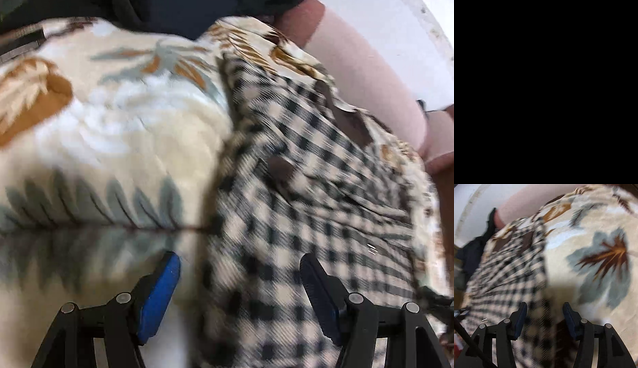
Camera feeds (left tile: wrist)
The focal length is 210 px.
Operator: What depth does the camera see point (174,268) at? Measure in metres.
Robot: 0.102
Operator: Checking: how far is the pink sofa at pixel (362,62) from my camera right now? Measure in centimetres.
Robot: 45.6
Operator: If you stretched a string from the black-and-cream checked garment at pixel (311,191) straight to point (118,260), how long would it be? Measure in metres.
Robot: 0.156
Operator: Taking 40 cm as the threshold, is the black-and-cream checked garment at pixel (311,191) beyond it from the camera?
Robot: No.
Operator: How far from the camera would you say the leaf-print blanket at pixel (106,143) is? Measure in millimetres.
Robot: 126
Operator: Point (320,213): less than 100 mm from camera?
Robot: No.
